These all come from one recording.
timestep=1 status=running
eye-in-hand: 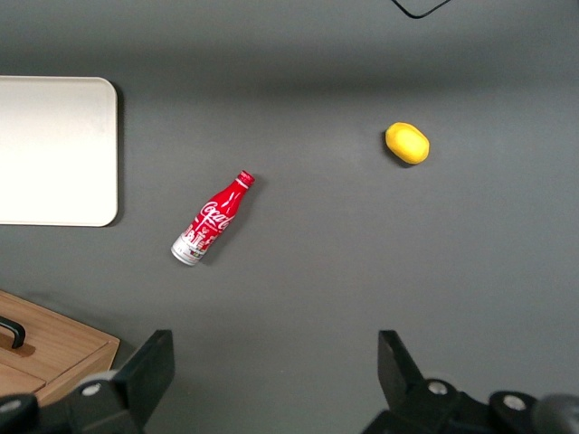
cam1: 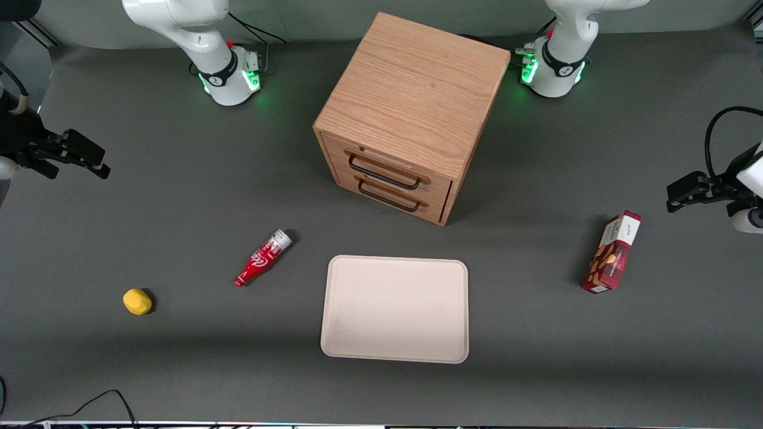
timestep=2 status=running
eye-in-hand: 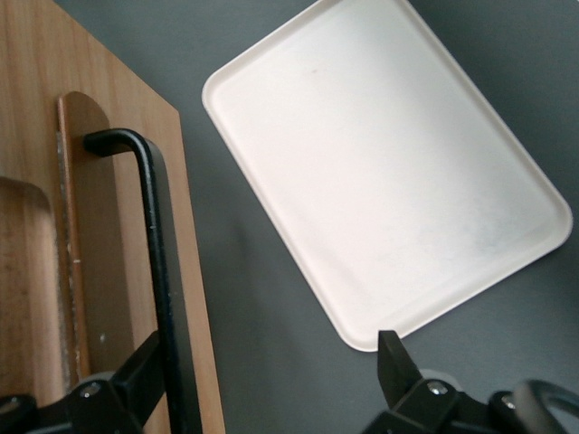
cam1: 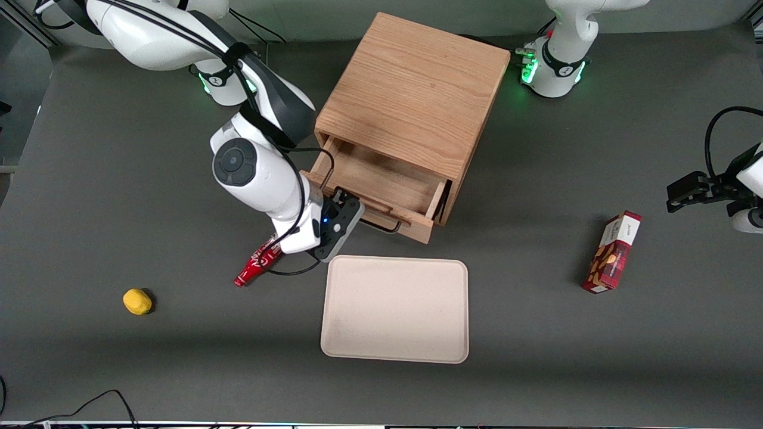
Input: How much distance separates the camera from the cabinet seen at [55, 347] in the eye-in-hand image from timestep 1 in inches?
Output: 22.6 inches
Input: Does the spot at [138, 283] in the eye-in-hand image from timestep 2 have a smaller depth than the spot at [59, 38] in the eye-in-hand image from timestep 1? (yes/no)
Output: Yes
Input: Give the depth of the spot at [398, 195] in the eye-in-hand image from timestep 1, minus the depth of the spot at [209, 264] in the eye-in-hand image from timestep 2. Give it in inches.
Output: 8.5 inches
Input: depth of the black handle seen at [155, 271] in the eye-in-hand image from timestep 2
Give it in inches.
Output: 5.4 inches
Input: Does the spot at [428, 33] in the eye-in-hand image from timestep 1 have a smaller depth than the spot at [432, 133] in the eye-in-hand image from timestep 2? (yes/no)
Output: No
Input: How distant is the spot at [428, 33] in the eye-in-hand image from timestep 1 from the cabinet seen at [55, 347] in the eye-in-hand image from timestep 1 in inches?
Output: 33.3 inches
